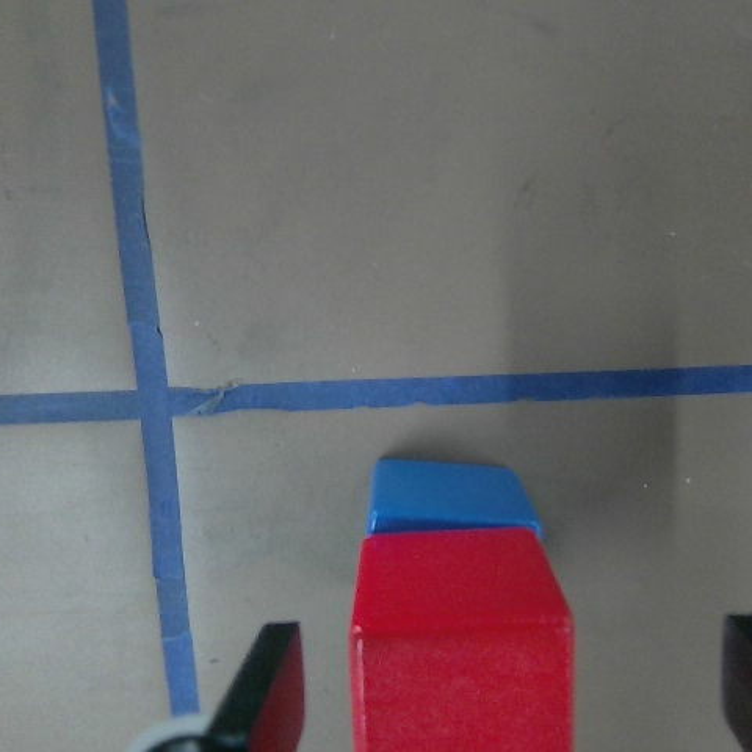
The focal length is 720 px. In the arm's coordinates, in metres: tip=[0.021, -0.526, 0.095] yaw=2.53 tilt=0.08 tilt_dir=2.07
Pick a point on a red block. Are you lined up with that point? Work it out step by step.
Red block: pixel (462, 622)
Spot straight below the gripper: (509, 643)
Error right in the image ~ -0.011 m
Error up in the image ~ 0.005 m
Image right, in the arm's axes = (cos(yaw), sin(yaw)) = (cos(2.53), sin(2.53)) = (-0.819, 0.574)
Image up, in the arm's axes = (-sin(yaw), cos(yaw)) = (-0.574, -0.819)
Move = error right * image right + error up * image up = -0.011 * (-0.819, 0.574) + 0.005 * (-0.574, -0.819) = (0.006, -0.010) m
New position = tip + move = (0.021, -0.526) + (0.006, -0.010) = (0.027, -0.536) m
Length of the move = sqrt(0.006**2 + (-0.010)**2) = 0.012 m
Lined up (within 0.02 m)? 0.012 < 0.02, so yes
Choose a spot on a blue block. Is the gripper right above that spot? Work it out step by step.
Blue block: pixel (414, 494)
Spot straight below the gripper: (509, 643)
Error right in the image ~ -0.020 m
Error up in the image ~ 0.016 m
Image right, in the arm's axes = (cos(yaw), sin(yaw)) = (cos(2.53), sin(2.53)) = (-0.819, 0.574)
Image up, in the arm's axes = (-sin(yaw), cos(yaw)) = (-0.574, -0.819)
Move = error right * image right + error up * image up = -0.020 * (-0.819, 0.574) + 0.016 * (-0.574, -0.819) = (0.007, -0.025) m
New position = tip + move = (0.021, -0.526) + (0.007, -0.025) = (0.028, -0.551) m
Length of the move = sqrt(0.007**2 + (-0.025)**2) = 0.026 m
Lined up (within 0.02 m)? 0.026 >= 0.02, so no
